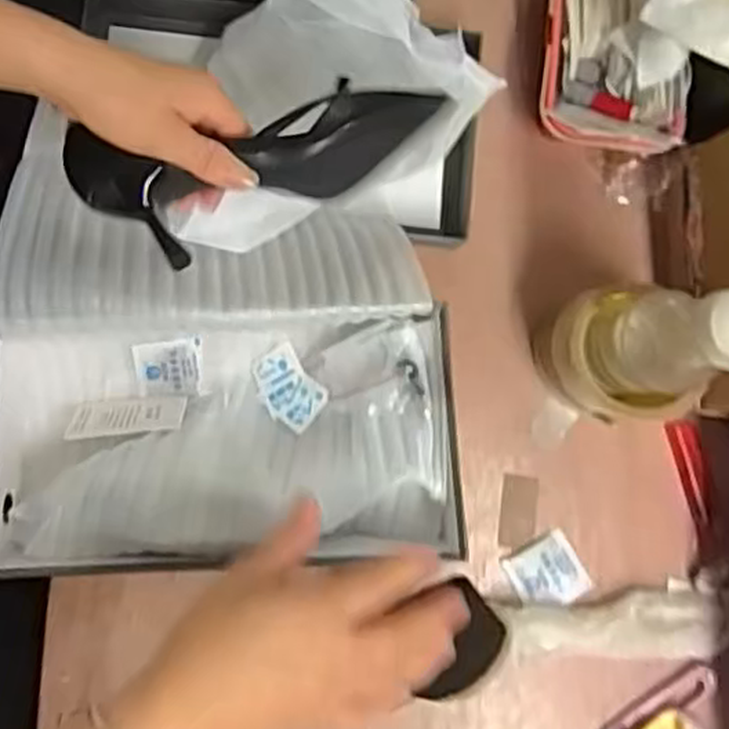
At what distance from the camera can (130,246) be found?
516 millimetres

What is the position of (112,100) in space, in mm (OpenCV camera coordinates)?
(-134, -140, 406)

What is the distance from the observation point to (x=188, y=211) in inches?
19.39

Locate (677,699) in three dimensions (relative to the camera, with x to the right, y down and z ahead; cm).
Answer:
(19.8, 20.8, 63.5)

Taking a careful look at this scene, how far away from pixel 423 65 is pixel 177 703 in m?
0.379

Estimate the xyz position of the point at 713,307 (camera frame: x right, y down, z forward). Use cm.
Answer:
(17.8, -3.5, 46.1)

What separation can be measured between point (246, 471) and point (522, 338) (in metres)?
0.237

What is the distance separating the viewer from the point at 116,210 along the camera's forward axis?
0.455 metres

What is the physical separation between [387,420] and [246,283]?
4.81 inches

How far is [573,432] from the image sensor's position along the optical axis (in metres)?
0.647

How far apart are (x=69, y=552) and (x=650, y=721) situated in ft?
1.293

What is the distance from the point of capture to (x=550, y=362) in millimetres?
595

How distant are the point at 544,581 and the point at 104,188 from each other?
1.325ft

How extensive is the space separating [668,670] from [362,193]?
0.377m

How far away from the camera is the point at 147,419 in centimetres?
56.4

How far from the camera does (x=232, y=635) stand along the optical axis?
1.359ft

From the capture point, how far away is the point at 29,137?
541mm

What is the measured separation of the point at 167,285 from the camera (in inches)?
20.33
